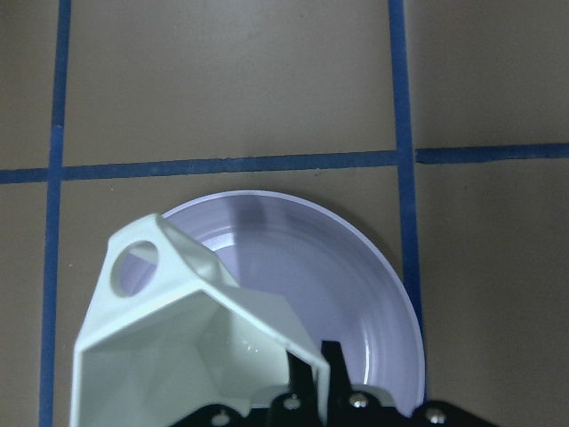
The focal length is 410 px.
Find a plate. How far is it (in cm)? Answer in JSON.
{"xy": [283, 245], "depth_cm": 25.5}
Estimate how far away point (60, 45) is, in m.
0.295
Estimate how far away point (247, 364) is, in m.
0.204
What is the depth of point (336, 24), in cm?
27.4
